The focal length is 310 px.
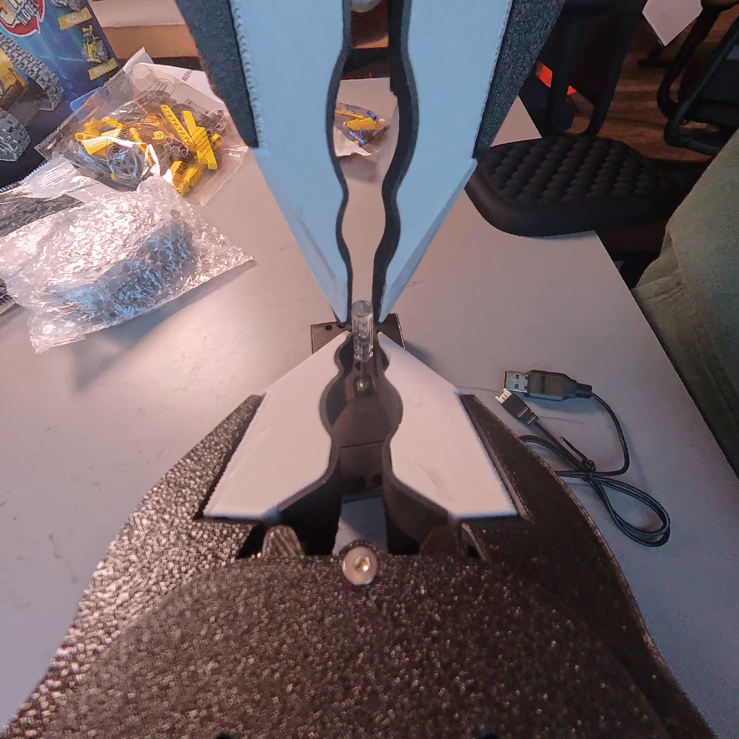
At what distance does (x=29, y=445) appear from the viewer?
187mm

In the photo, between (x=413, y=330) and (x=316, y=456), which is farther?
(x=413, y=330)

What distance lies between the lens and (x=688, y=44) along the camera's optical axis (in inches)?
38.39

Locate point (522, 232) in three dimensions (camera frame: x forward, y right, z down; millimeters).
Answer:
(264, 130, -117)

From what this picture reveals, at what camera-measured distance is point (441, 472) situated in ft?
0.240

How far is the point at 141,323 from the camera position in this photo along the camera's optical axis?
0.233m

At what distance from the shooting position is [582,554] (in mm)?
58

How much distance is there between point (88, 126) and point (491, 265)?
0.423 m

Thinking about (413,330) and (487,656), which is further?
(413,330)

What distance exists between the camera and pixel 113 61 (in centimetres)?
39.7

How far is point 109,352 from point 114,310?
0.097 ft

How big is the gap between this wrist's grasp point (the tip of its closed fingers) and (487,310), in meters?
0.118

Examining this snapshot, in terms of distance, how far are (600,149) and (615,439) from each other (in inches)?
11.63

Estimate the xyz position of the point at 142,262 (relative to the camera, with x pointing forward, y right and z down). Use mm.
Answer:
(226, -166, -78)

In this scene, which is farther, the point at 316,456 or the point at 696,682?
the point at 696,682

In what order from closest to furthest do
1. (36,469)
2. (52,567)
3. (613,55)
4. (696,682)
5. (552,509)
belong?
(552,509) < (696,682) < (52,567) < (36,469) < (613,55)

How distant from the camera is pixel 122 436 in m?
0.188

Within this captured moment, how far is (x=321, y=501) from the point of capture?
0.070m

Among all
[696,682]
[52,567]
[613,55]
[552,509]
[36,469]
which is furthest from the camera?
[613,55]

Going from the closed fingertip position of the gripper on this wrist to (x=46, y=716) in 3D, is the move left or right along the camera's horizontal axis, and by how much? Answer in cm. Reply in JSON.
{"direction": "left", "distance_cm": 4.2}

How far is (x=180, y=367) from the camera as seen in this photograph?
21.2cm

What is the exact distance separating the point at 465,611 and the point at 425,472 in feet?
0.094

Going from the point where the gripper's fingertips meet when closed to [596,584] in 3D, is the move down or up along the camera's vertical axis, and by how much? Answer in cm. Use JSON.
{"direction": "down", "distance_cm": 5.2}

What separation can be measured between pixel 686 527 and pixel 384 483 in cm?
17.6

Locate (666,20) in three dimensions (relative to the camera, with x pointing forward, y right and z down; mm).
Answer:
(1923, 1844, -2166)

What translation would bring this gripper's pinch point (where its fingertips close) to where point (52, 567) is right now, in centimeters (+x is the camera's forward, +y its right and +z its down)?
(0.1, -15.7, 11.3)

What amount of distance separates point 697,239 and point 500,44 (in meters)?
0.195
